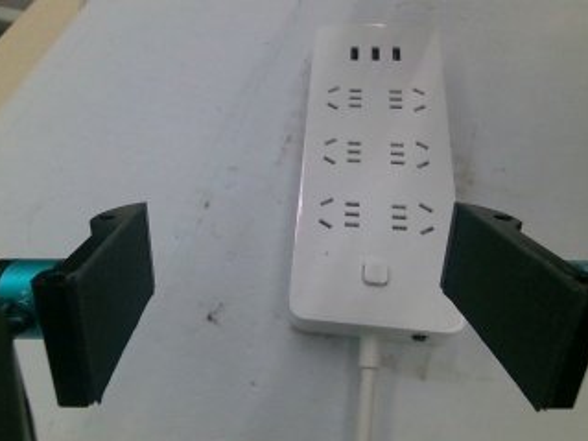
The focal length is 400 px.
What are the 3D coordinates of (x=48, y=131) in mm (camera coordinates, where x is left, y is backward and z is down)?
(194, -300, -70)

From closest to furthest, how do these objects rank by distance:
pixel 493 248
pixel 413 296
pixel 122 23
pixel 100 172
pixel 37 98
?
pixel 493 248 < pixel 413 296 < pixel 100 172 < pixel 37 98 < pixel 122 23

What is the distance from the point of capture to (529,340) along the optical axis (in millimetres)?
82

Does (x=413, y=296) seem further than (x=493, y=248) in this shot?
Yes

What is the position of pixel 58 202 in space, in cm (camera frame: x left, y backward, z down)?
(16.7, -27.0, -1.3)

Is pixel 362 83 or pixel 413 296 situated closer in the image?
pixel 413 296

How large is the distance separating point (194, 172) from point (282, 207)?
0.226ft

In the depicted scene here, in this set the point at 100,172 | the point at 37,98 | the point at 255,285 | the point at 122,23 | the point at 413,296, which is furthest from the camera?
the point at 122,23

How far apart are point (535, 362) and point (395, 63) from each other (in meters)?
0.236

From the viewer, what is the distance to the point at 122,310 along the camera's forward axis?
0.086 m

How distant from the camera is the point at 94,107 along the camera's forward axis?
30.9 centimetres

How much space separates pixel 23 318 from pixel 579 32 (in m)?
0.399

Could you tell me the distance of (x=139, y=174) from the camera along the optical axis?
27.8 cm

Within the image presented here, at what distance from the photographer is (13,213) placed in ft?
0.880

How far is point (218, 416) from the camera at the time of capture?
0.680ft

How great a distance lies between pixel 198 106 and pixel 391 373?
0.228 meters

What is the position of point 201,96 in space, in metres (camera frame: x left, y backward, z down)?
(0.072, -0.308, -0.097)

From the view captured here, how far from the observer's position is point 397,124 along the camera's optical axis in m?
0.252

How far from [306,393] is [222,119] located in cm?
19.8

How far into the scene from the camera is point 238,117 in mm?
297

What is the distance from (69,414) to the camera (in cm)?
20.9

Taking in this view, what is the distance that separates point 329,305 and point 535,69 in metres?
0.244

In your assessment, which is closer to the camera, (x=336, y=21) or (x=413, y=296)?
(x=413, y=296)
